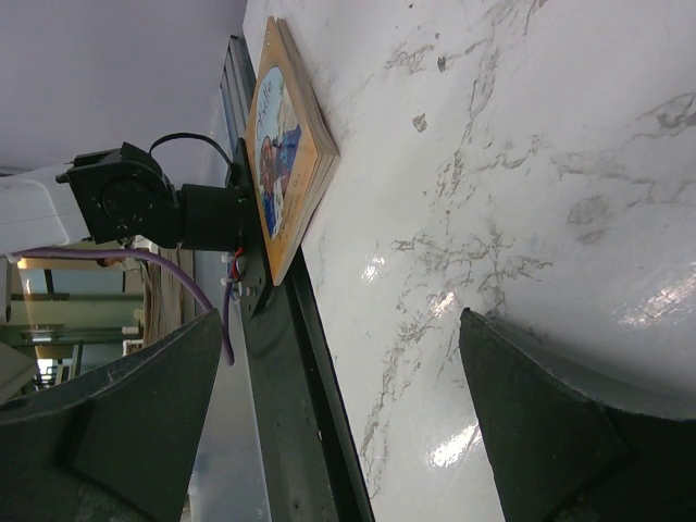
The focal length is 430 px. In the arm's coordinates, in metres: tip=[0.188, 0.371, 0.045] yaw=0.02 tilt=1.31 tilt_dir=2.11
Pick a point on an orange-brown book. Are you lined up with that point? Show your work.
Orange-brown book: at (290, 147)
Where the gripper would land if lowered straight down: (439, 320)
Gap right in the picture ≈ -0.143 m
Gap up in the picture ≈ 0.123 m
Picture right, in the arm's axes = (cos(yaw), sin(yaw)) = (cos(0.02), sin(0.02)) = (1.000, 0.020)
Picture up, in the arm's axes = (-sin(yaw), cos(yaw)) = (-0.020, 1.000)
Move = gap right × picture right + gap up × picture up = -0.143 × (1.000, 0.020) + 0.123 × (-0.020, 1.000) = (-0.145, 0.120) m
Goal = tip + move = (0.188, 0.371) + (-0.145, 0.120) = (0.043, 0.491) m
Distance to move = √((-0.145)² + 0.120²) = 0.188 m
Lined up (within 0.02 m)? 0.188 ≥ 0.02, so no
